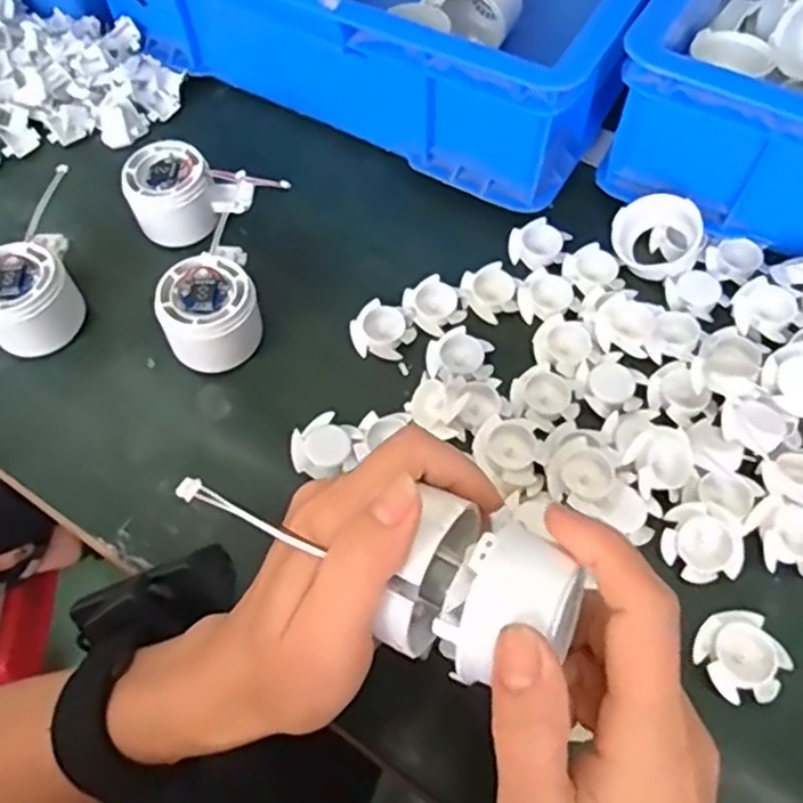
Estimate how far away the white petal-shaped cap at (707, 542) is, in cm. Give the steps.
Edge pixels: (659, 544), (744, 544)
Real size ≈ 4.4 cm
Size in the image = 744 - 659 = 85 px
Focal length ≈ 720 px
Distance from the camera = focal length * real size / size in the image = 720 * 4.4 / 85 = 37.3 cm
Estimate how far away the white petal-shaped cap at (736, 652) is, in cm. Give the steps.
Edge pixels: (692, 661), (793, 661)
Real size ≈ 4.9 cm
Size in the image = 793 - 692 = 101 px
Distance from the camera = focal length * real size / size in the image = 720 * 4.9 / 101 = 34.9 cm
